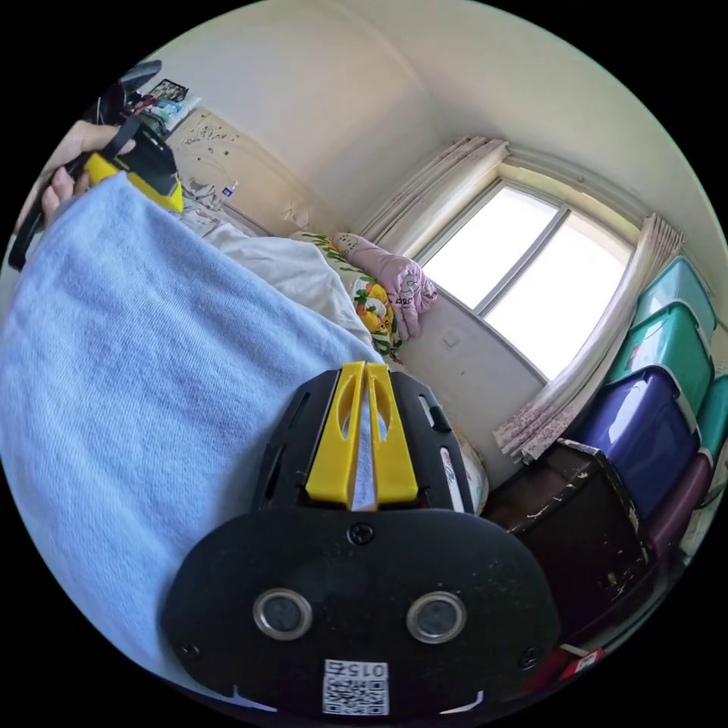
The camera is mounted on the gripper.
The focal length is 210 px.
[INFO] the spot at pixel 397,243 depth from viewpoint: 1.9 m
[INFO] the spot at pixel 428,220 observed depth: 1.8 m
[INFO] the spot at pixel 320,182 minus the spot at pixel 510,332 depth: 0.3 m
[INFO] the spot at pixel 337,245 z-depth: 1.6 m
